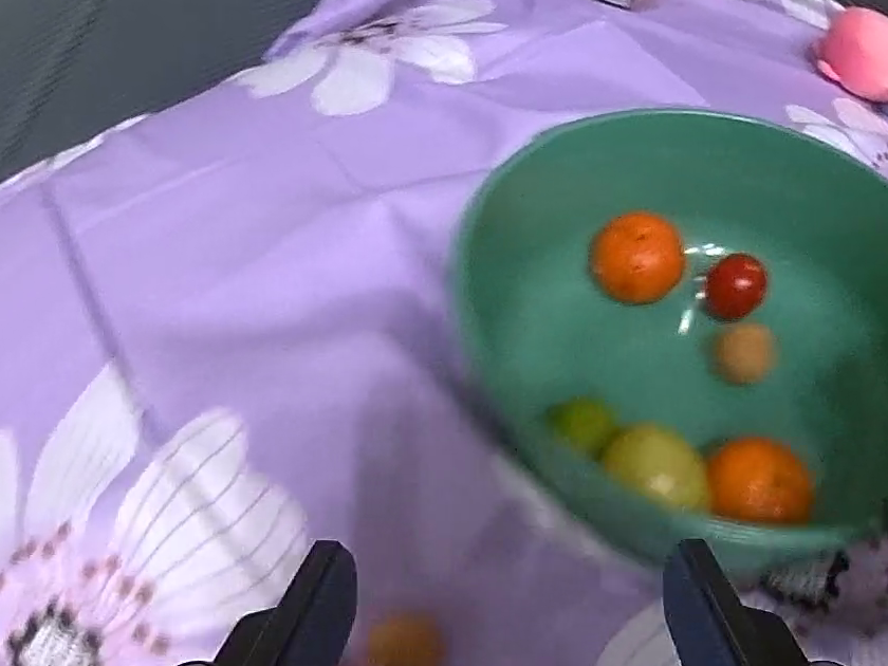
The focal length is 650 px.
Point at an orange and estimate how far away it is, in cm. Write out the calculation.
Pixel: (634, 252)
Opposite edges: (604, 290), (671, 224)
Size in the image = √((671 − 604)² + (290 − 224)²) = 94 px
True size ≈ 4.3 cm
Distance = focal length × true size / size in the image = 650 × 4.3 / 94 = 29.7 cm
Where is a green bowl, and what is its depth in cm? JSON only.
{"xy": [875, 314], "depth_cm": 26.8}
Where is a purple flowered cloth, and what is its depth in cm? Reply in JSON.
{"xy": [82, 428], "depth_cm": 23.3}
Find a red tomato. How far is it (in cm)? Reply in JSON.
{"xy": [734, 285], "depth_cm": 27.4}
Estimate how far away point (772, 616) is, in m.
0.090
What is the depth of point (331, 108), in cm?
39.5
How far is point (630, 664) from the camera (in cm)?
18.3
